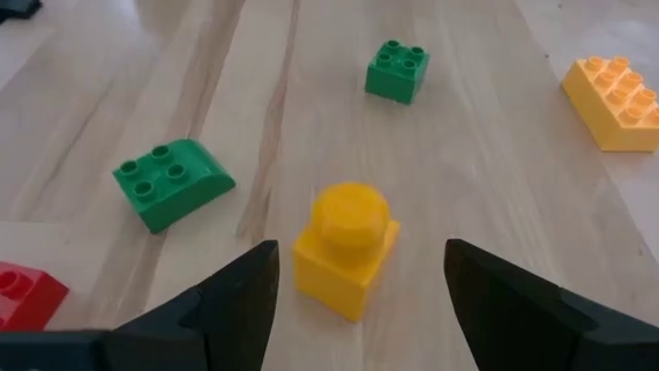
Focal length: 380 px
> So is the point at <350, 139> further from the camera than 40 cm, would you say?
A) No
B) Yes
A
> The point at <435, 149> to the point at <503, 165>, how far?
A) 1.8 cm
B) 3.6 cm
B
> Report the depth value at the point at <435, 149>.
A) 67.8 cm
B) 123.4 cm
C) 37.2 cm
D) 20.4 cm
D
